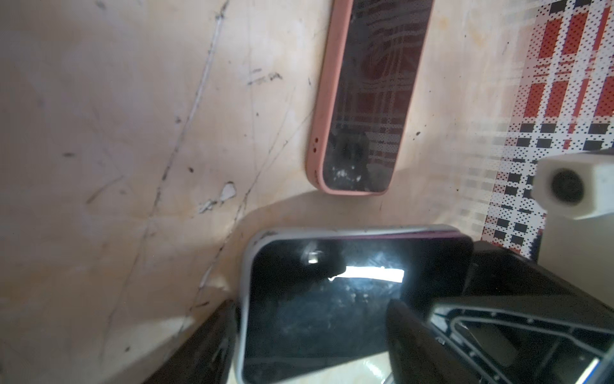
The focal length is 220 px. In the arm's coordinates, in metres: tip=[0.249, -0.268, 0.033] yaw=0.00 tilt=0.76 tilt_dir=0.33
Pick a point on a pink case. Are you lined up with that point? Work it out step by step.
Pink case: at (361, 100)
Where the gripper would land if lowered straight down: (297, 303)
Error right in the image ~ 0.047 m
Error up in the image ~ 0.087 m
Image right, in the arm's axes = (cos(yaw), sin(yaw)) = (cos(0.00), sin(0.00)) = (1.000, 0.000)
Image up, in the arm's axes = (-sin(yaw), cos(yaw)) = (0.000, 1.000)
Move = error right * image right + error up * image up = 0.047 * (1.000, 0.000) + 0.087 * (0.000, 1.000) = (0.047, 0.087) m
Goal = tip + move = (0.249, -0.268) + (0.047, 0.087) = (0.296, -0.181) m
Distance to move = sqrt(0.047**2 + 0.087**2) = 0.099 m
Lined up (within 0.02 m)? 0.099 >= 0.02, so no
